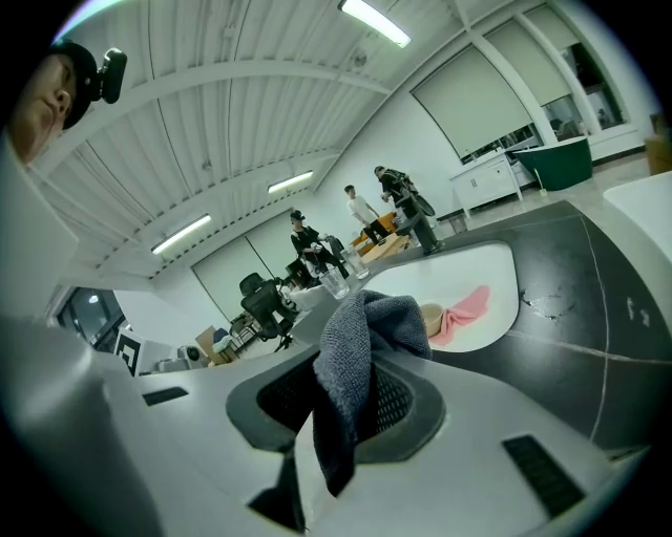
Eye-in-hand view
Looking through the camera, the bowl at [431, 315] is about 0.4 m away.
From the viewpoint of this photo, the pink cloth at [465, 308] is 0.3 m away.
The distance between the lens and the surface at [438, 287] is 0.4 m.
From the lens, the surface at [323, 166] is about 4.0 m away.
